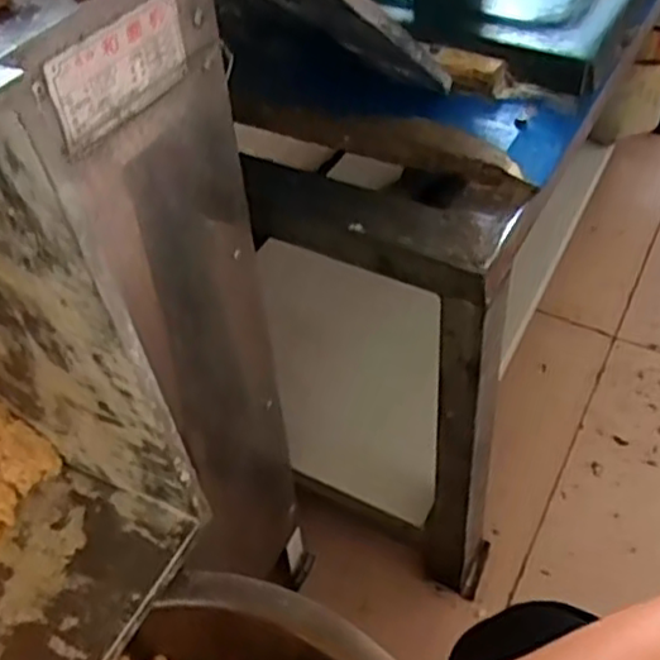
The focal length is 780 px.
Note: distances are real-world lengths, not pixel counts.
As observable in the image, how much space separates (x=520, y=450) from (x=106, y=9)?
78.6 cm

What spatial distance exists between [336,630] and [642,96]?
910 millimetres

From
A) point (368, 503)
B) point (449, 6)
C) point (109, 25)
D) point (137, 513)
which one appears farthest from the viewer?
point (368, 503)

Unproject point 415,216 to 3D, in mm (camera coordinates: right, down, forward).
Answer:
(67, -90, 614)

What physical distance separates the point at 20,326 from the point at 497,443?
69.3cm

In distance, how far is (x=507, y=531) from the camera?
952 millimetres

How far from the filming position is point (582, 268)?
3.966 feet

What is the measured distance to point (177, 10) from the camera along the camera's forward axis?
42.5 cm

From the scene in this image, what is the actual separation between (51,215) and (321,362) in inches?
22.44

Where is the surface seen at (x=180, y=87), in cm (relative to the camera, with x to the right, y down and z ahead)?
(-8.9, -14.3, 45.0)

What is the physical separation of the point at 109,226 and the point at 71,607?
0.23 m

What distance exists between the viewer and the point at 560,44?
2.167 ft

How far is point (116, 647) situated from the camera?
1.564ft

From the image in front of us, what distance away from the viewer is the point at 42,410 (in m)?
0.53

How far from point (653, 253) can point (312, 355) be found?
25.28 inches

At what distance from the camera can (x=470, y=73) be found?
0.68 m

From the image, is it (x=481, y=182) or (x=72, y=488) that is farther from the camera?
(x=481, y=182)

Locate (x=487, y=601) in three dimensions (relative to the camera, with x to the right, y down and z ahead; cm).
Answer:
(17.3, 29.4, 90.3)

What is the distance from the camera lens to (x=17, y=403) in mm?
535

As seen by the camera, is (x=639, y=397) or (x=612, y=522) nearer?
(x=612, y=522)

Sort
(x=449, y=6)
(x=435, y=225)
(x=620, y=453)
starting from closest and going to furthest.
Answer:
(x=435, y=225), (x=449, y=6), (x=620, y=453)

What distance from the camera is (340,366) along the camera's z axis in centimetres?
90.5
